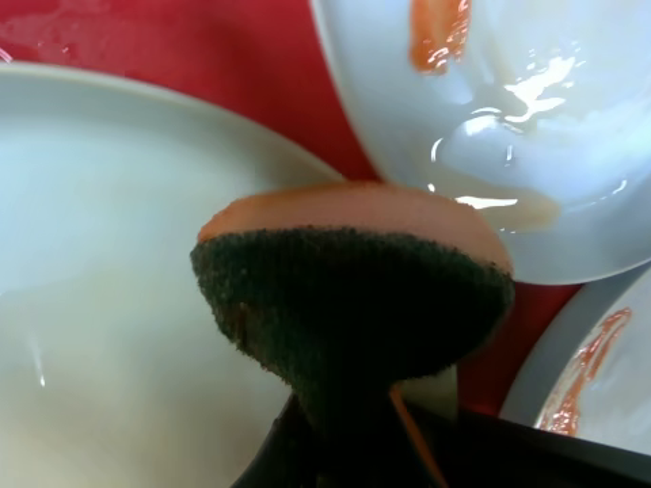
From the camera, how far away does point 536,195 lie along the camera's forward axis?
0.436 feet

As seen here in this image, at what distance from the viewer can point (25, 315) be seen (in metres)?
0.09

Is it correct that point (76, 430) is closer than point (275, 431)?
No

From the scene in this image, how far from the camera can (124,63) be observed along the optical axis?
87 millimetres

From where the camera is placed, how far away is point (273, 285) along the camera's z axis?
0.07 meters

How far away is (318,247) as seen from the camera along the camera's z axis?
68 mm

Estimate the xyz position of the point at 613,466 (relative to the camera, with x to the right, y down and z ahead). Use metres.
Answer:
(0.066, 0.051, 0.097)

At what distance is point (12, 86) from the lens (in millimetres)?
80

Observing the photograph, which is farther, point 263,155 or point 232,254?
point 263,155

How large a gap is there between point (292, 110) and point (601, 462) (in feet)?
0.35

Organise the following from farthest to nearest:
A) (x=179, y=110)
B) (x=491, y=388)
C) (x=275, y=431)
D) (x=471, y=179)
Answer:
(x=491, y=388), (x=471, y=179), (x=179, y=110), (x=275, y=431)

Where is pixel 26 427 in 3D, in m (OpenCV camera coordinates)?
(-0.067, 0.041, 0.101)

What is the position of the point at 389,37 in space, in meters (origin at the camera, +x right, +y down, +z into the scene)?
(0.015, -0.047, 0.100)

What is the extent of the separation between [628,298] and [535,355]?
0.05m

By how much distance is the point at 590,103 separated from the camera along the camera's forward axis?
0.13m

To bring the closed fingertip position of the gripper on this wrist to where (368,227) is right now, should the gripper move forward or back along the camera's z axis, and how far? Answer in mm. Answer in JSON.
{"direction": "back", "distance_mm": 25}

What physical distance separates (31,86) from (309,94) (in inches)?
2.12

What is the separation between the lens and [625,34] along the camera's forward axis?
0.412 feet

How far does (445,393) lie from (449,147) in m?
0.07

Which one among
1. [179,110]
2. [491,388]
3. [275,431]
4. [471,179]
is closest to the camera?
[275,431]

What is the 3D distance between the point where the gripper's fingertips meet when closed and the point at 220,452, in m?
0.05

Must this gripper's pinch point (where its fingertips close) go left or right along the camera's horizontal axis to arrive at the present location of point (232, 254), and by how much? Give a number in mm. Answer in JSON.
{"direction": "left", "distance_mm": 18}

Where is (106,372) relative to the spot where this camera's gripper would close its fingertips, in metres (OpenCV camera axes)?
(-0.055, -0.004, 0.010)

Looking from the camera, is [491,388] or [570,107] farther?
[491,388]

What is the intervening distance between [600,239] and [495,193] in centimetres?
4.4

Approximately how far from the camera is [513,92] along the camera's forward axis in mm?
118

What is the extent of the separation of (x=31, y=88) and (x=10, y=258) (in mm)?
33
